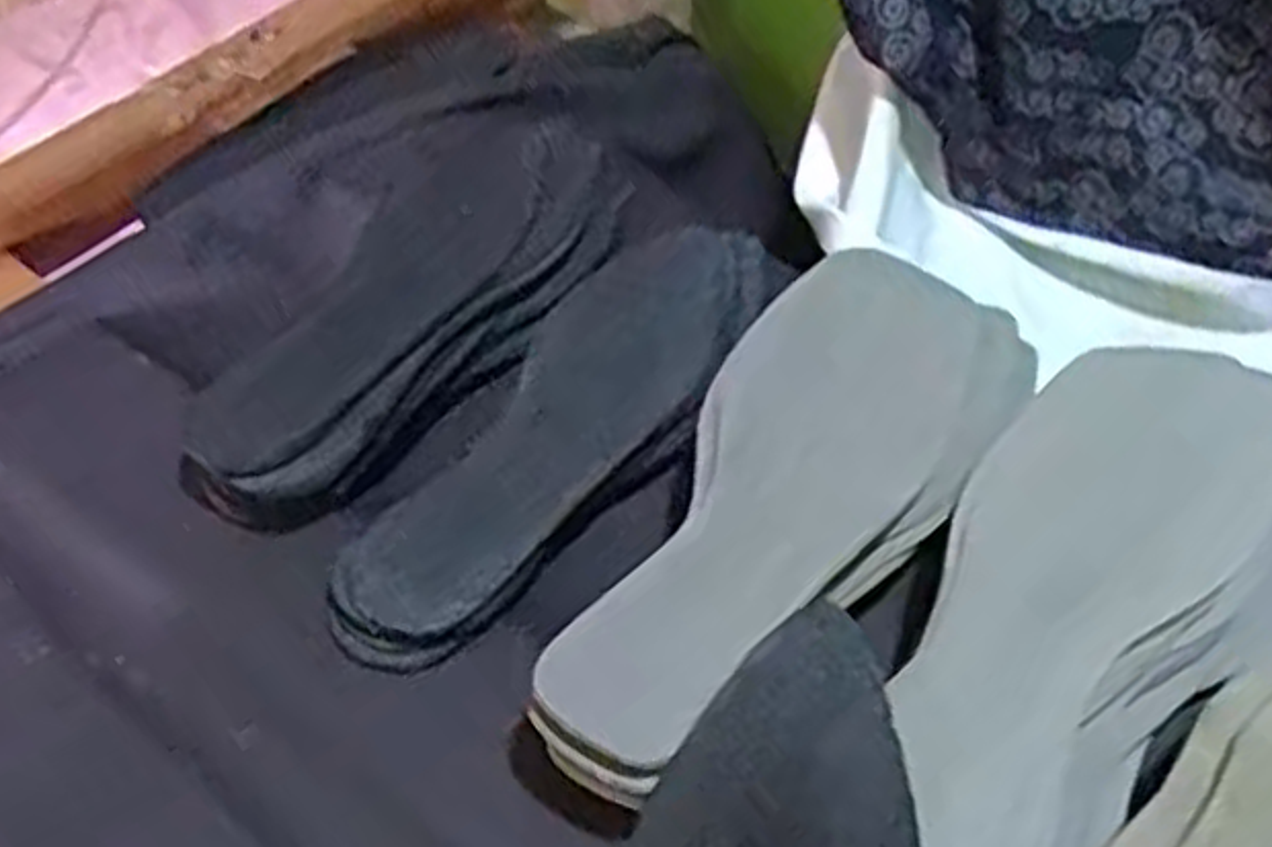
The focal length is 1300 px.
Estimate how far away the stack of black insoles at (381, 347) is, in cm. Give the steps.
Edges: (216, 512), (590, 139)
Actual size ≈ 24.0 cm
Size in the image = √((590 − 216)² + (512 − 139)²) = 528 px
Depth = focal length × actual size ÷ size in the image = 1300 × 24.0 ÷ 528 = 59.1 cm
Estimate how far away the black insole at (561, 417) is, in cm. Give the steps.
Edges: (740, 235), (368, 662)
Actual size ≈ 24.8 cm
Size in the image = √((740 − 368)² + (662 − 235)²) = 566 px
Depth = focal length × actual size ÷ size in the image = 1300 × 24.8 ÷ 566 = 57.0 cm
